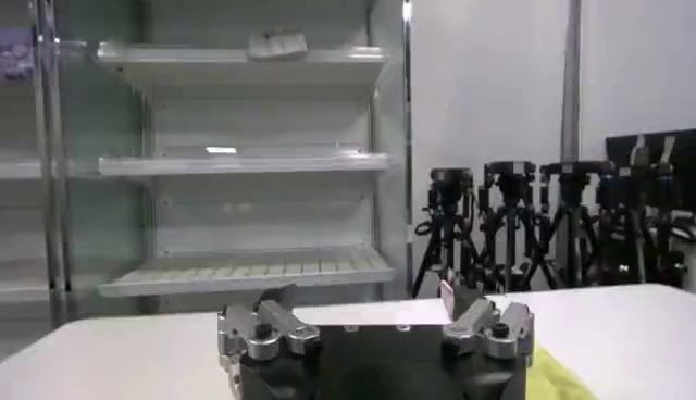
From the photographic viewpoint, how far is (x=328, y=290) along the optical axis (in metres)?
1.455

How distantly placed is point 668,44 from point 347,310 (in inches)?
93.08

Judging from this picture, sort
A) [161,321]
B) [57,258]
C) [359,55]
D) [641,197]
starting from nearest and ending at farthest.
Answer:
[161,321] < [57,258] < [359,55] < [641,197]

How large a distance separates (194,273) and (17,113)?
941mm

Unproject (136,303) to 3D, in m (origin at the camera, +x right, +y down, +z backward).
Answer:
(-0.794, 0.370, -1.330)

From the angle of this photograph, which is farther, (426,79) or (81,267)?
(426,79)

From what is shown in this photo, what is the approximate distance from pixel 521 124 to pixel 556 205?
0.492 meters

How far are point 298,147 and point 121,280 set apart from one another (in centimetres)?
80.4

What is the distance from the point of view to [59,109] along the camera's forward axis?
3.101 feet

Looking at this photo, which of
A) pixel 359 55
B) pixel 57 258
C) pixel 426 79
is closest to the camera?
pixel 57 258

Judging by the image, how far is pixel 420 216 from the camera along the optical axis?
5.503ft

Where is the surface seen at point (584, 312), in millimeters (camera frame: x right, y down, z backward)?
(416, 190, -628)

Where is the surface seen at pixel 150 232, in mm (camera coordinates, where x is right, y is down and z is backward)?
(-783, 108, -1408)

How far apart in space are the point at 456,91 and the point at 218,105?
1118 mm

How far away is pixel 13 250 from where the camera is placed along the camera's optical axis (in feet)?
4.438

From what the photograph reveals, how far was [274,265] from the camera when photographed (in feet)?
4.021

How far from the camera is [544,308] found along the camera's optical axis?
65.0cm

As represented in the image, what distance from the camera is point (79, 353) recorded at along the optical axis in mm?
512

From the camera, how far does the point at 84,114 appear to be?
3.433 ft

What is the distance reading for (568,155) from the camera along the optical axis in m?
1.875

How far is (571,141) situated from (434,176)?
37.63 inches

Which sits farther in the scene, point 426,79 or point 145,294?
point 426,79

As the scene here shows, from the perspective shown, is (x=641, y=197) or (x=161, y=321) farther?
(x=641, y=197)
